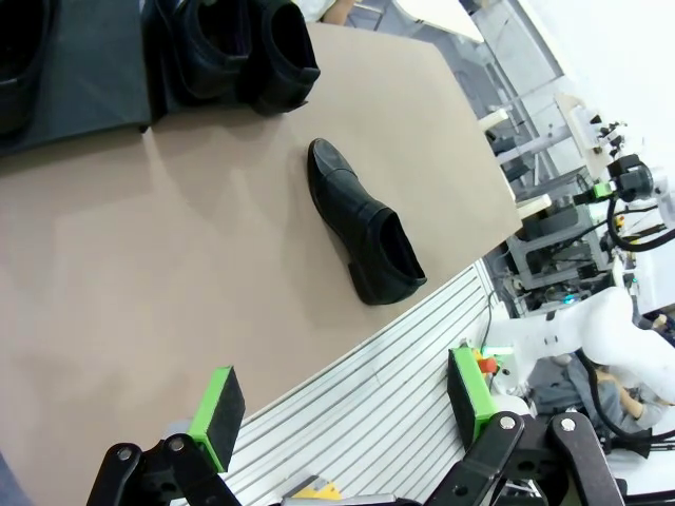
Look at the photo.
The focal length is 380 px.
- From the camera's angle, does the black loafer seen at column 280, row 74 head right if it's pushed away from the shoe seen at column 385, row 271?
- No.
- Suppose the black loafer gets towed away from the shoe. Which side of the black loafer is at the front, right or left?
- Left.
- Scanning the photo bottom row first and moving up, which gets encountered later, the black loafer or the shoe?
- The black loafer.
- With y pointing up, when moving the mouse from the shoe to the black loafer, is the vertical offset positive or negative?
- Positive.
